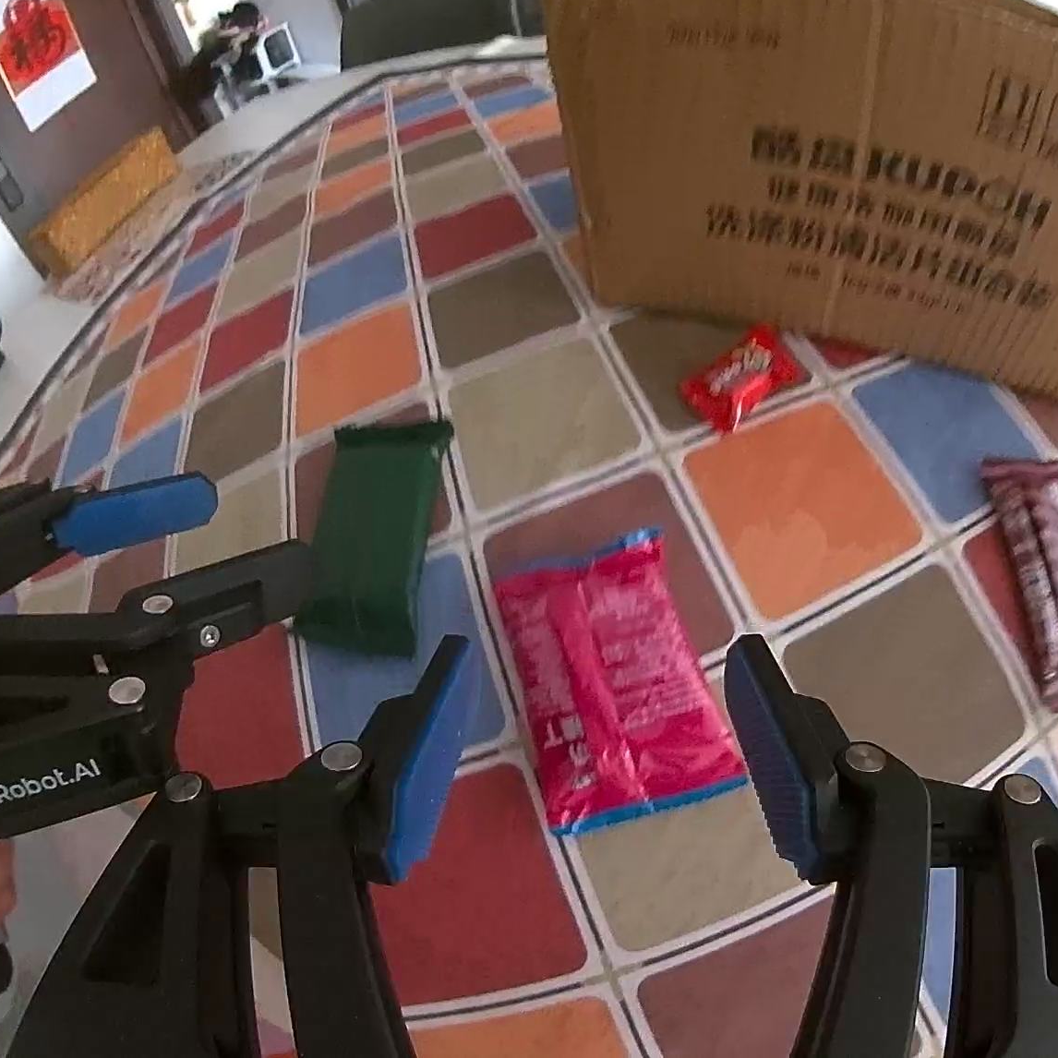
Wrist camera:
For the pink-red snack pack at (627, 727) to get to the brown cardboard box at (806, 138), it must be dragged across the image to the right.
In image terms, the vertical direction the brown cardboard box at (806, 138) must move to reach the pink-red snack pack is down.
